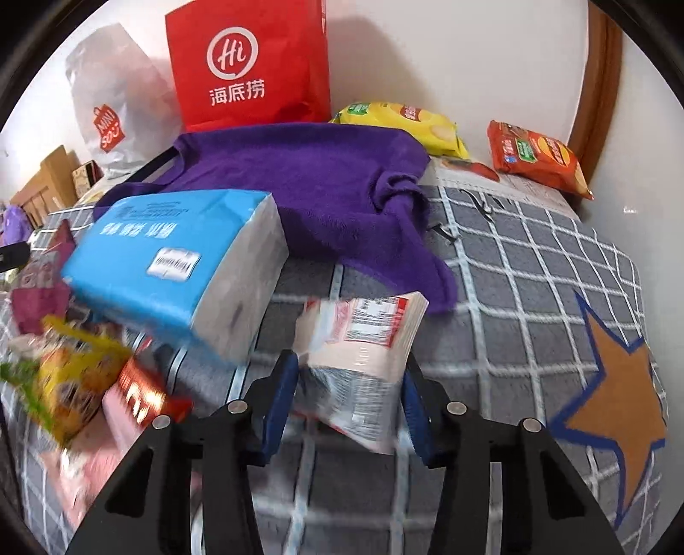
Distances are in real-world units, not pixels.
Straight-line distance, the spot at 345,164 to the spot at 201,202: 7 inches.
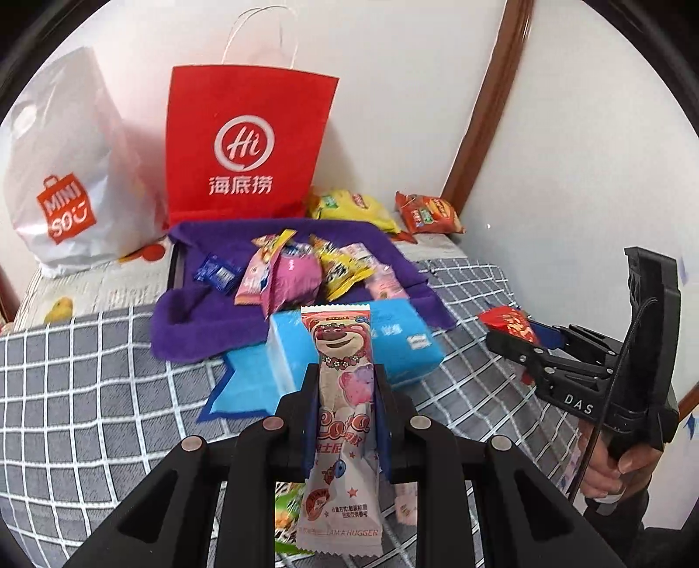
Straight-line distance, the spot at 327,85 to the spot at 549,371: 16 inches.
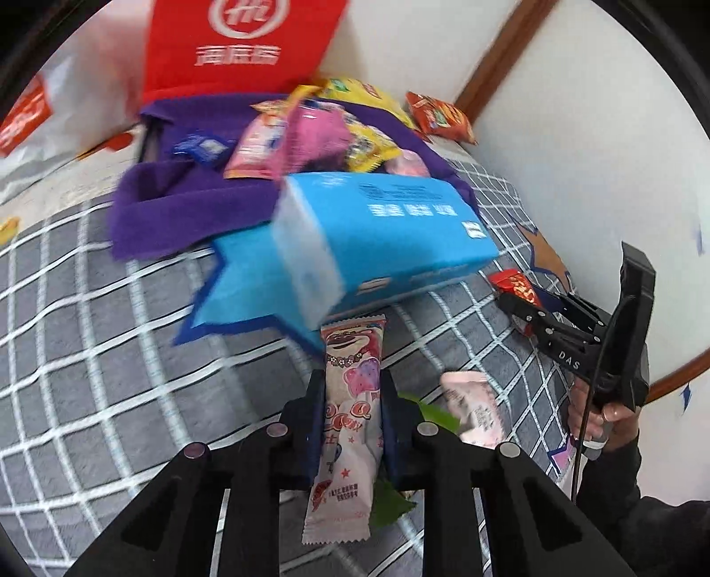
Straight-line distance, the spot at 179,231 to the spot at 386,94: 18 inches.
